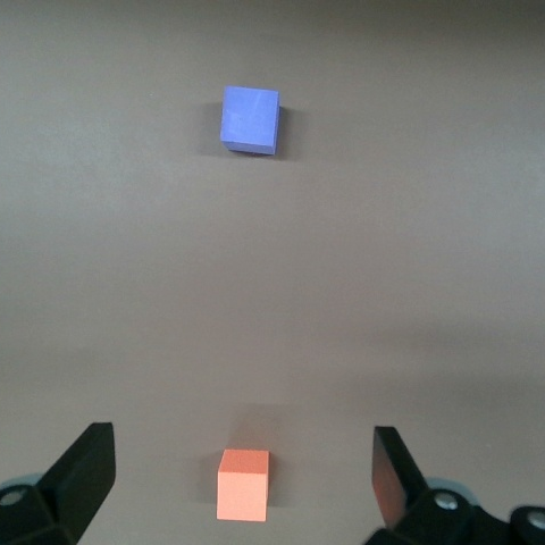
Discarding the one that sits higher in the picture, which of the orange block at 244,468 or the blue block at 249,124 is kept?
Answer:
the orange block
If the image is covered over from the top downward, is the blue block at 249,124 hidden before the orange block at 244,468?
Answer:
yes
